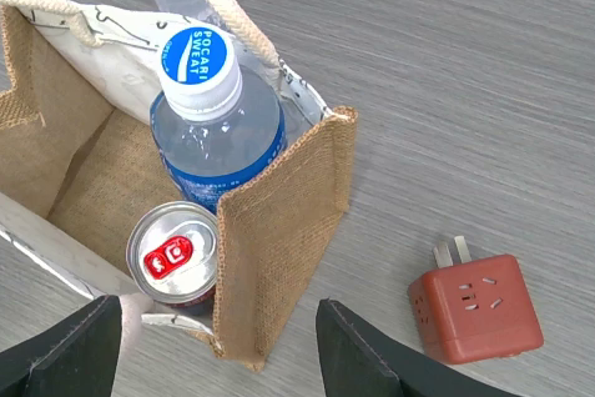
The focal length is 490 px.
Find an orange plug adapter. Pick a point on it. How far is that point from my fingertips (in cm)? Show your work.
Where the fingertips would meet: at (217, 313), depth ≈ 14.9 cm
Orange plug adapter: at (475, 308), depth ≈ 28.1 cm
Ahead = object depth − fingertip depth = 28.1 − 14.9 = 13.2 cm
Right of the fingertips ≈ 14.7 cm
Down from the fingertips ≈ 1.4 cm
Total distance = √(ahead² + right² + down²) = √(13.2² + 14.7² + 1.4²) = 19.8 cm
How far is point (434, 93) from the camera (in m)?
0.373
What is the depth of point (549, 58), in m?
0.364
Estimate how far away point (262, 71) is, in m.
0.229
